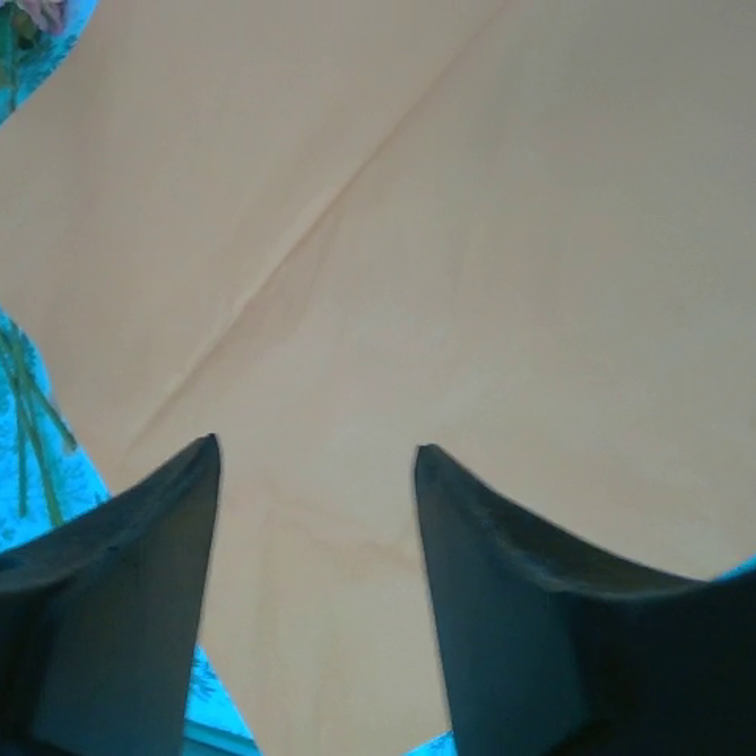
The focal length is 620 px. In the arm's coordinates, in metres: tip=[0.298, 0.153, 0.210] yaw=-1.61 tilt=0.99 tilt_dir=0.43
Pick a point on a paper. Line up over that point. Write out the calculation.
Paper: pixel (336, 237)
Going straight down, the gripper lands at: (543, 407)
Error right in the picture ≈ -0.121 m
Error up in the picture ≈ 0.098 m
Picture right, in the arm's axes = (cos(yaw), sin(yaw)) = (cos(-1.61), sin(-1.61)) = (-0.039, -0.999)
Picture up, in the arm's axes = (-sin(yaw), cos(yaw)) = (0.999, -0.039)
Move = error right * picture right + error up * picture up = -0.121 * (-0.039, -0.999) + 0.098 * (0.999, -0.039) = (0.103, 0.117) m
Target = tip + move = (0.298, 0.153) + (0.103, 0.117) = (0.401, 0.270) m
Distance to move = sqrt(0.103^2 + 0.117^2) = 0.156 m
Lined up already (within 0.02 m)? 0.156 >= 0.02, so no
